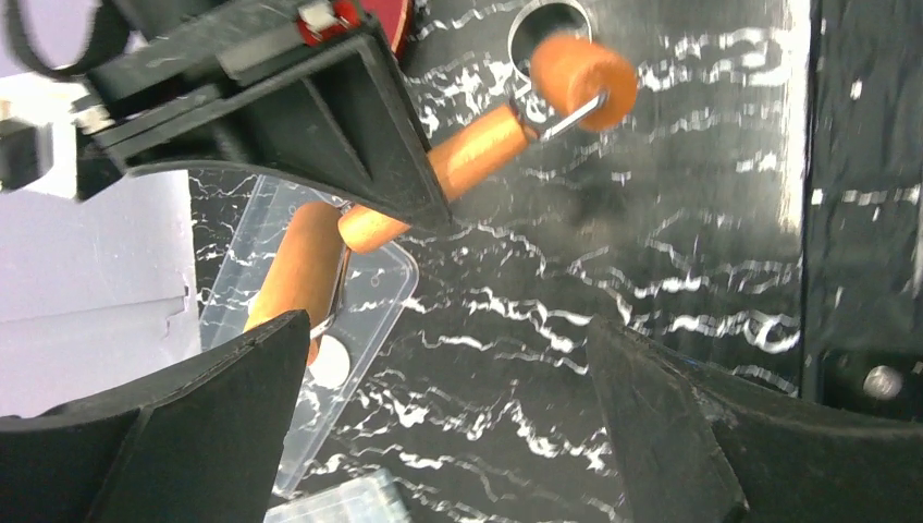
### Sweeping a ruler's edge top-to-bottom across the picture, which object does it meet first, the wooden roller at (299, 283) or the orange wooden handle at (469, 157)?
the orange wooden handle

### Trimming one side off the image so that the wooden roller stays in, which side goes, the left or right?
right

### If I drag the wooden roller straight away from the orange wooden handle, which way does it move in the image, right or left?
left

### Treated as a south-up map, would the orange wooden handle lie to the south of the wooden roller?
yes

